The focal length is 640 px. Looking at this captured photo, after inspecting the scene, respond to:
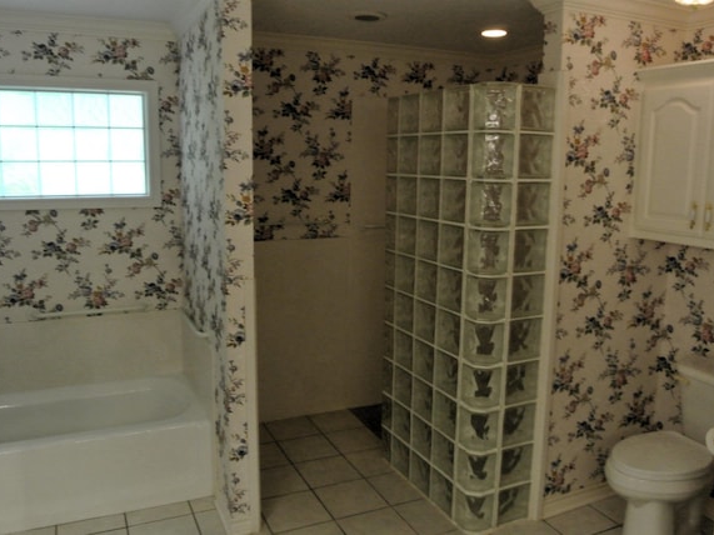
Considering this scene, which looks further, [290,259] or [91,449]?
[290,259]

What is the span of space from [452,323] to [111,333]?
71.8 inches

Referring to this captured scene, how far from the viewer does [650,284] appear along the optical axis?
295cm

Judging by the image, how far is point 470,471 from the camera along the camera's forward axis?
2.74 meters

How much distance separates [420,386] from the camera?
3.04m

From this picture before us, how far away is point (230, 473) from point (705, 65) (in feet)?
8.19

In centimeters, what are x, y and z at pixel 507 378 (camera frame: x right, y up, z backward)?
(63, -46, -268)

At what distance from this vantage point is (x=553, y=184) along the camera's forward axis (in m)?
2.62

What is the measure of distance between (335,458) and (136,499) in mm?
1024

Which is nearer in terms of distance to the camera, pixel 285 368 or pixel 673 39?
pixel 673 39

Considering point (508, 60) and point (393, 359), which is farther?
point (508, 60)

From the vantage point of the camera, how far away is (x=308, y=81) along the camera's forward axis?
3652mm

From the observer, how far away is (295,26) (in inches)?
130

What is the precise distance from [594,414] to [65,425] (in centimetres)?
259

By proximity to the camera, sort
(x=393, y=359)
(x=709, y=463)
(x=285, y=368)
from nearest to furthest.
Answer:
(x=709, y=463) < (x=393, y=359) < (x=285, y=368)

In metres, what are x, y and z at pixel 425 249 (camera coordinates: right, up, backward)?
(0.31, 0.08, -2.93)

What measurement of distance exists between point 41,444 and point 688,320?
2.89 m

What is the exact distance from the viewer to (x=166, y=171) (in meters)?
3.41

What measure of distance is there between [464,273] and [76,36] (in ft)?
7.22

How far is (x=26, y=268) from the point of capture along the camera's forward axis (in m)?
3.22

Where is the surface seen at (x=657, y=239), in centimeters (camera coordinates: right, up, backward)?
(127, 12, -272)

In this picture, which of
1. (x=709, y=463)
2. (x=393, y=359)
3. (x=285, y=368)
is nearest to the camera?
(x=709, y=463)

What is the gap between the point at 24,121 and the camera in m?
3.21
